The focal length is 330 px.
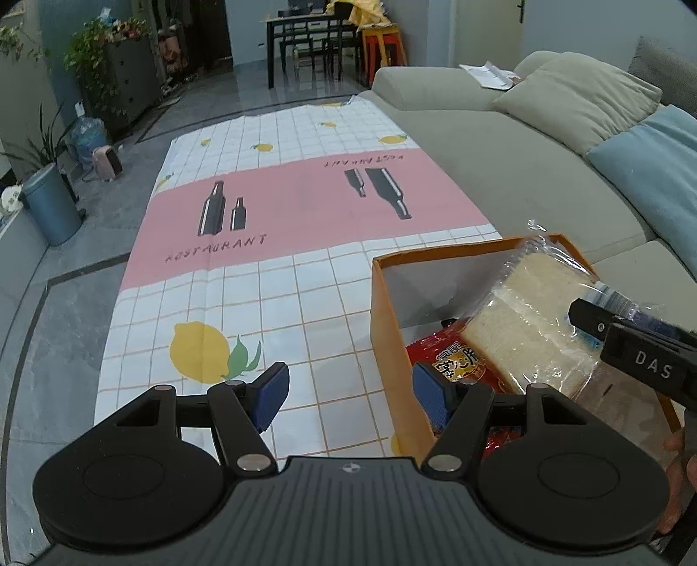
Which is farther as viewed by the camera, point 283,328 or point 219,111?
point 219,111

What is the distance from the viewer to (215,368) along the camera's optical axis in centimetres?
31.7

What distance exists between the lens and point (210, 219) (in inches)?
19.26

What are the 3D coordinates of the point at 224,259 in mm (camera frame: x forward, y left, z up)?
(425, 172, 46)

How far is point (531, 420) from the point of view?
71 mm

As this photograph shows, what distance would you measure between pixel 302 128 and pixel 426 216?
1.496 feet

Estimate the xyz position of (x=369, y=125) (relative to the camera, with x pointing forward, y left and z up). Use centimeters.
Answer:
(73.7, -4.9, 41.8)

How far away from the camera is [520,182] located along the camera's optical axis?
550 mm

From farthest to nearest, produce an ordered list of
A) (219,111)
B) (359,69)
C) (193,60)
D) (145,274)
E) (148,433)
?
(193,60), (359,69), (219,111), (145,274), (148,433)

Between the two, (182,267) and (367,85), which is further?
(367,85)

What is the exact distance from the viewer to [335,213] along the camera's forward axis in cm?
48.4

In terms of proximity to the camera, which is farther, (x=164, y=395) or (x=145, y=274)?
(x=145, y=274)

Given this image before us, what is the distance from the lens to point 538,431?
0.065 meters

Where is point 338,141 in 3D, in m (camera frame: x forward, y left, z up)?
(0.670, 0.024, 0.338)

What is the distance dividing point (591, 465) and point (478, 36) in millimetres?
2880

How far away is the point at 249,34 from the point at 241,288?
16.064 ft

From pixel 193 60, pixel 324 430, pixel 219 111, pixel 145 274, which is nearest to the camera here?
pixel 324 430

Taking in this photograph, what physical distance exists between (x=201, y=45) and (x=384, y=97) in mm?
4905

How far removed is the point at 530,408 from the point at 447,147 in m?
0.698

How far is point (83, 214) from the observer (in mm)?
1297

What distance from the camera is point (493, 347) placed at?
213 millimetres

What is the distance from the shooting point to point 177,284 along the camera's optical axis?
1.308ft

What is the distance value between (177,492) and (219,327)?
32.6cm
